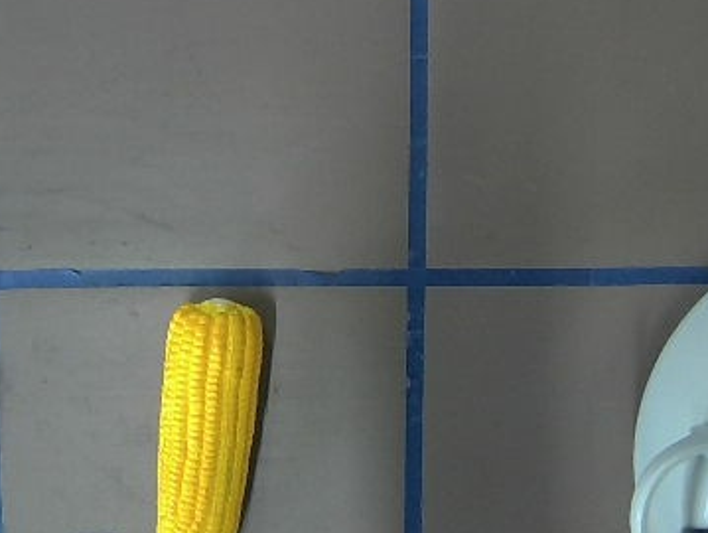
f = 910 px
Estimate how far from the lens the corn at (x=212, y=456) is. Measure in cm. 48.0
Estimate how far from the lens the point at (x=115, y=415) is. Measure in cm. 52.1
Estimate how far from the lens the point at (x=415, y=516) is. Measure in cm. 53.6
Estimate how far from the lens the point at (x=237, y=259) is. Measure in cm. 51.0
